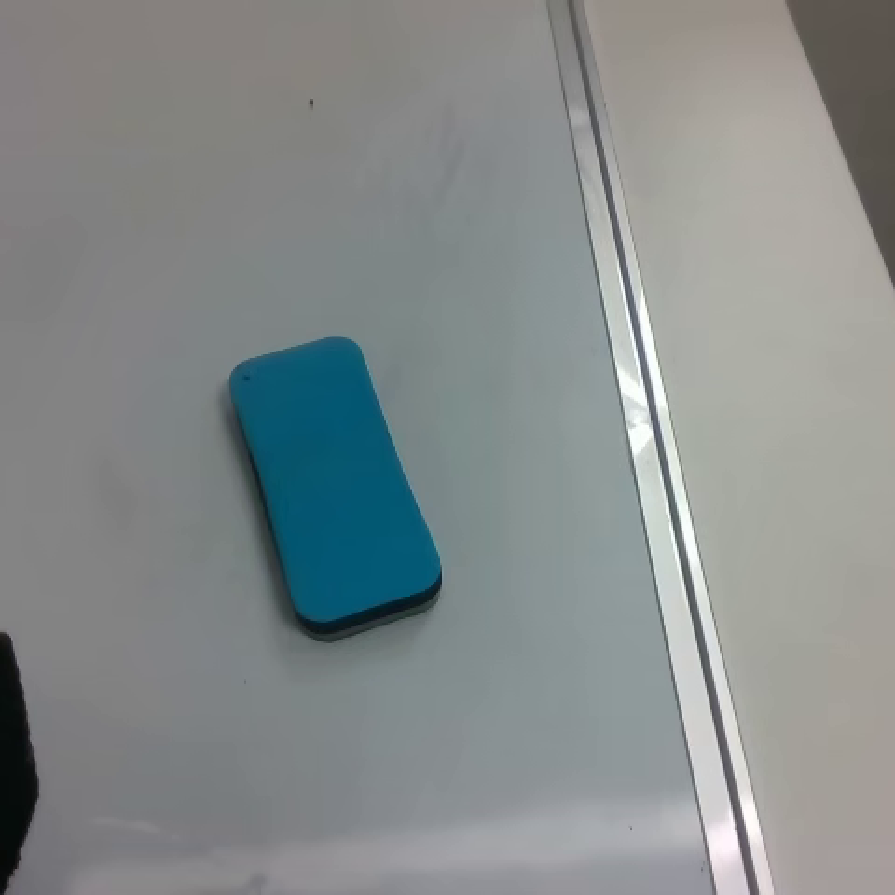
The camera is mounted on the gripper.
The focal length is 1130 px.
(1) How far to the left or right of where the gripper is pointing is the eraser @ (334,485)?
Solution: left 0.046 m
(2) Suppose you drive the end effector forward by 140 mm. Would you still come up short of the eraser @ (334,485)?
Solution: yes
